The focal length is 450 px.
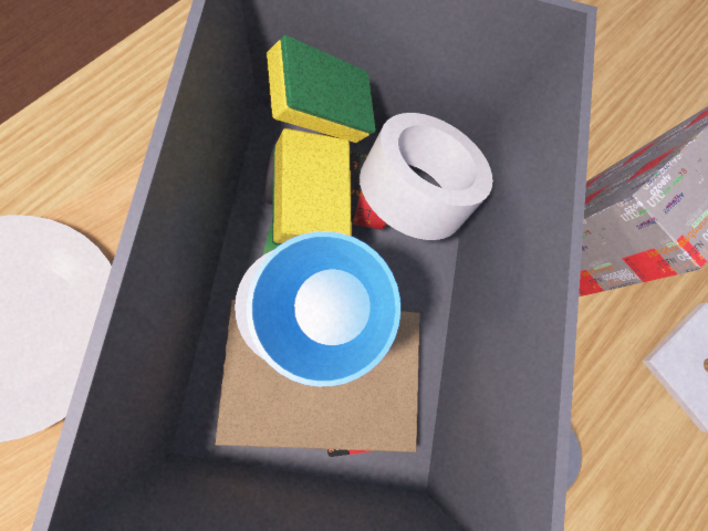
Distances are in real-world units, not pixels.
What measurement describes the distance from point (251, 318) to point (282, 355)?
32 mm

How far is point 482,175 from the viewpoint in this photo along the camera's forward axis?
15.59 inches

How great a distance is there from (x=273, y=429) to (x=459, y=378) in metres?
0.174

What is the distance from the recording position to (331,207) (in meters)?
0.362

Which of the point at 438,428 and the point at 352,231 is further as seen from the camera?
the point at 352,231

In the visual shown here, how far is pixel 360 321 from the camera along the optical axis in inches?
13.52

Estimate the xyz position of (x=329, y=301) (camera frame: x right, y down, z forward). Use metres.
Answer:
(-0.019, 0.027, 0.345)

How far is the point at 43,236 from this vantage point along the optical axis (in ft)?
1.419

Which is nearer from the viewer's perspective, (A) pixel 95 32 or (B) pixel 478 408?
(B) pixel 478 408

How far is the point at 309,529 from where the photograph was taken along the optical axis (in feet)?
0.951

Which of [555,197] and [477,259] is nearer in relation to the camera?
[555,197]

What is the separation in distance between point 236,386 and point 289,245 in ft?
0.653

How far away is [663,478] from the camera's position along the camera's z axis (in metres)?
0.476

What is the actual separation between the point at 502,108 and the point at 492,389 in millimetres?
261

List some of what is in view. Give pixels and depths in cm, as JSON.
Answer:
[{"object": "sponge", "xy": [310, 185], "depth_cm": 35.9}, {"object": "cup", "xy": [323, 309], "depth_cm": 34.5}]

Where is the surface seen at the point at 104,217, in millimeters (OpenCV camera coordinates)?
(-253, -49, 458)

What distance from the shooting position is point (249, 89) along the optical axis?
1.454 feet

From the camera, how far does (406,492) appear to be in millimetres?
428
